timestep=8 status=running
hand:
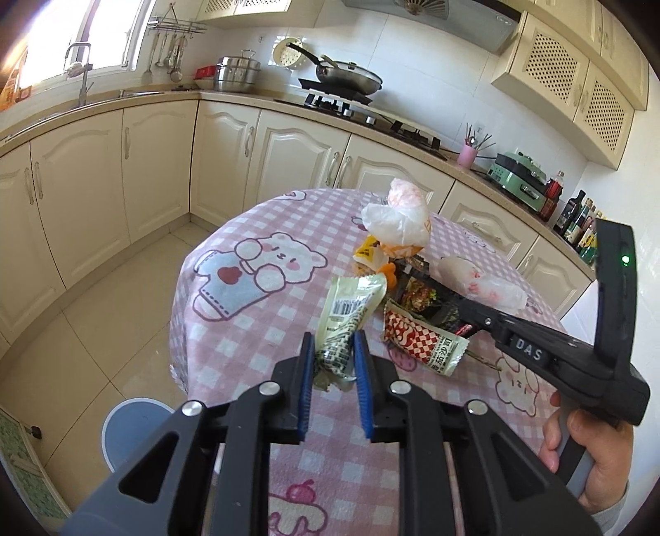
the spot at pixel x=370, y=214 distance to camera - 22 cm
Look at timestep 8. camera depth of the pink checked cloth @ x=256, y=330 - 17 cm
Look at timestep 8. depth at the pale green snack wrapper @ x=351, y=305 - 14 cm
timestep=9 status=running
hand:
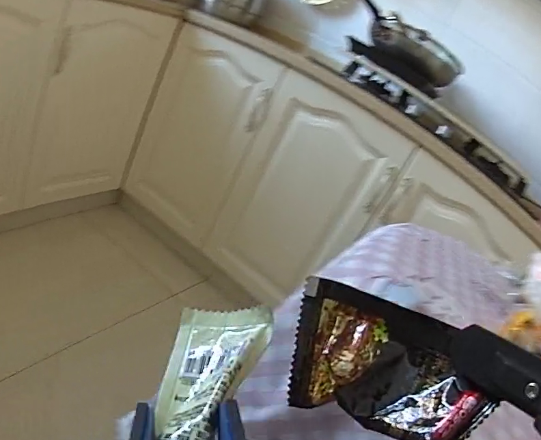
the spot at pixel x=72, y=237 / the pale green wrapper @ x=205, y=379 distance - 129 cm
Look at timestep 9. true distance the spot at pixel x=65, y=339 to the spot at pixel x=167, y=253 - 56 cm
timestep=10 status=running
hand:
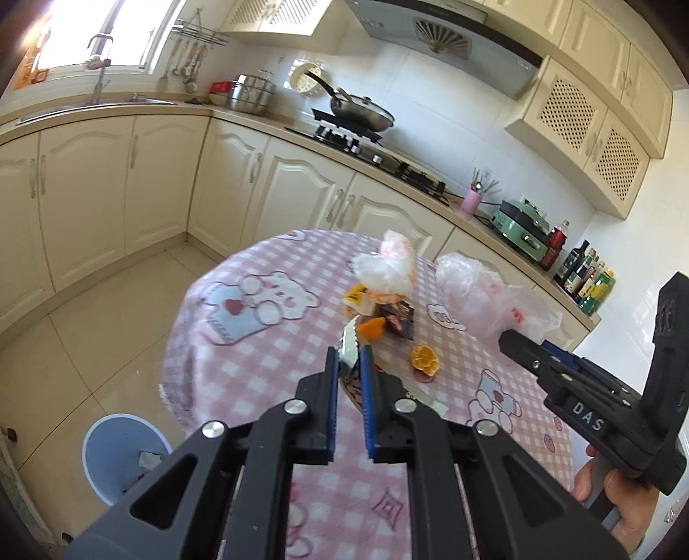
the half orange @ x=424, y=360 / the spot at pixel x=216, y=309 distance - 22 cm
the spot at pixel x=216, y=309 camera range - 22 cm
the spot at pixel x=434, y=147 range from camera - 124 cm
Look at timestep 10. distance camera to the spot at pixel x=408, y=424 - 7 cm
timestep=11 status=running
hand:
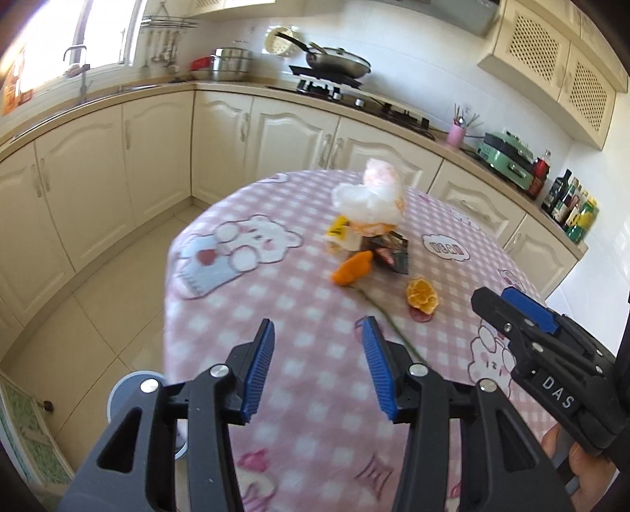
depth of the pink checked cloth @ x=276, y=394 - 13 cm
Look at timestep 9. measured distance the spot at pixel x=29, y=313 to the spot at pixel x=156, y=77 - 84 cm
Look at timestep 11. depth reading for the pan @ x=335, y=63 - 82 cm
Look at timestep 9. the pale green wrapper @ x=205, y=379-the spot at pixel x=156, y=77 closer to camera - the pale green wrapper @ x=205, y=379
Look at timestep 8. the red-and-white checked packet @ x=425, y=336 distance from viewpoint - 19 cm
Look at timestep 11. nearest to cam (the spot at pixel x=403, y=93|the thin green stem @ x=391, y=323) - the thin green stem @ x=391, y=323
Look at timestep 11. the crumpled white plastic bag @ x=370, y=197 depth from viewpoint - 21 cm
